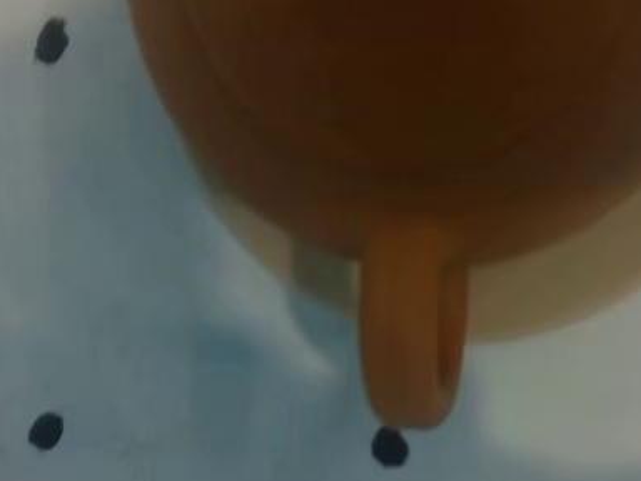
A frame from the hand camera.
### Depth-wise, the spot at pixel (446, 328) or the spot at pixel (54, 413): which comes first?
The spot at pixel (446, 328)

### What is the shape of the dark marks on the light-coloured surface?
Roughly round or oval.

### Please report the distance between the lens and the spot at pixel (97, 32). No need to be exact. Write numbers in words.
Two hundred ten millimetres

### Does the handle at (413, 326) lie beyond 80 millimetres of the camera? Write 1 for yes and 0 for no.
1

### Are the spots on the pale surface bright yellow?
No, the spots on the pale surface are dark, nearly black.

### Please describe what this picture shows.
The picture shows a close view from above of a brownish-orange cup-like vessel with a handle, with a beige rounded edge visible beneath it, over a pale bluish-white surface marked with dark spots.

